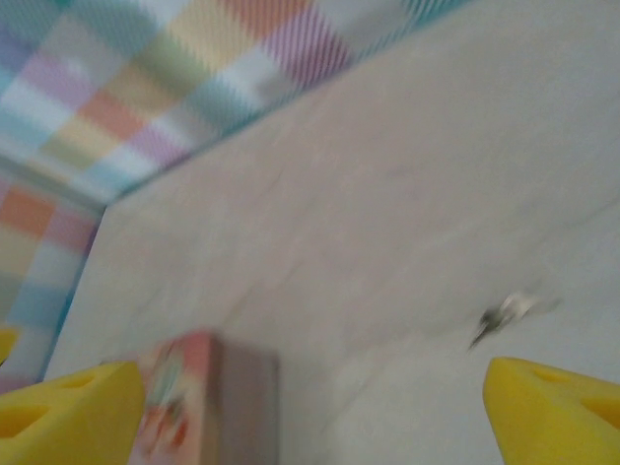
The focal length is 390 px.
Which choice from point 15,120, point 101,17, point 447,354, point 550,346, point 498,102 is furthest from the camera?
point 15,120

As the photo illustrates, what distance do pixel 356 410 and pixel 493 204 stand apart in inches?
7.44

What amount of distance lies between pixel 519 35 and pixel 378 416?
345 millimetres

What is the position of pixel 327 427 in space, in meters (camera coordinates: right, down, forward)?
(0.014, 0.154, 0.304)

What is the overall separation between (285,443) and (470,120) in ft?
1.048

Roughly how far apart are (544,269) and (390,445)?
15.9cm

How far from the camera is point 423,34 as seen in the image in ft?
1.396

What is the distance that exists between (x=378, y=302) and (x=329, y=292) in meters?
0.053

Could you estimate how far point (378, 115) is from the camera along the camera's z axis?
417 mm

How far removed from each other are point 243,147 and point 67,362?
0.474 m

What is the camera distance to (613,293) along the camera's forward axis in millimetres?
227

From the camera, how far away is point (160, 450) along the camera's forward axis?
0.287 metres

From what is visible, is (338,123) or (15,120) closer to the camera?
(338,123)

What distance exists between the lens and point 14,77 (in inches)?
23.27

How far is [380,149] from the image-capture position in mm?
394

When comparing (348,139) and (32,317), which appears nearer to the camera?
(348,139)

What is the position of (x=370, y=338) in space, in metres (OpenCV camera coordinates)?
(0.049, 0.086, 0.314)

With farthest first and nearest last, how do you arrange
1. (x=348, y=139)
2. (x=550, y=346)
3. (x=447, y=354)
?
1. (x=348, y=139)
2. (x=447, y=354)
3. (x=550, y=346)

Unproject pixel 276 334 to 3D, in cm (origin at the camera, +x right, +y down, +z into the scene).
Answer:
(-3.3, 10.0, 37.8)

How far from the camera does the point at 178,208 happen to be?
62.4 centimetres

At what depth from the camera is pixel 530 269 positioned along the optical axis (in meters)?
0.260

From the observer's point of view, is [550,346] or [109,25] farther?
[109,25]

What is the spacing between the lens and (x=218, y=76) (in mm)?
558
